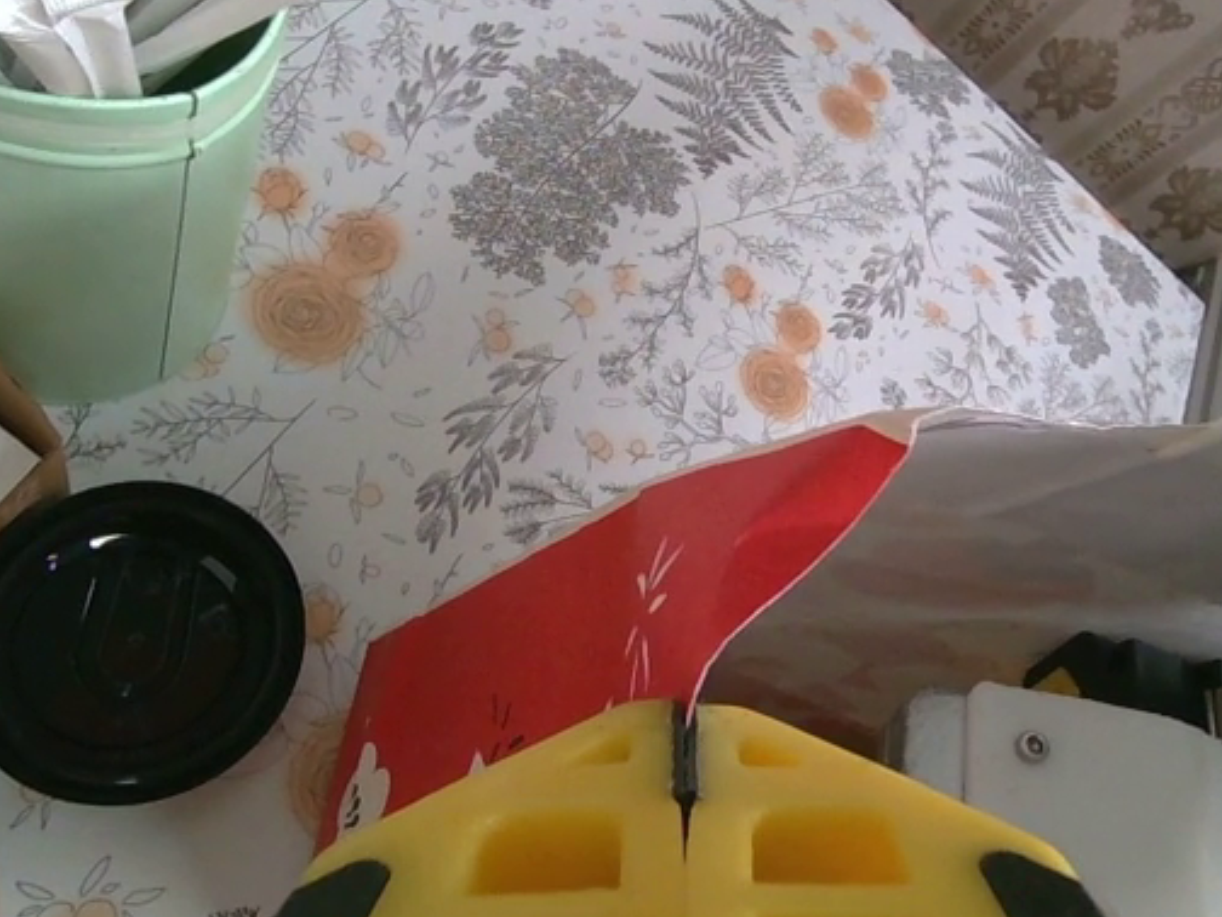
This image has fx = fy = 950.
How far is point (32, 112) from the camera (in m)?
0.196
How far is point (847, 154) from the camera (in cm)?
57.3
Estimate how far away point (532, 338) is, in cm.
41.5
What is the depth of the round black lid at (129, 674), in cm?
26.3
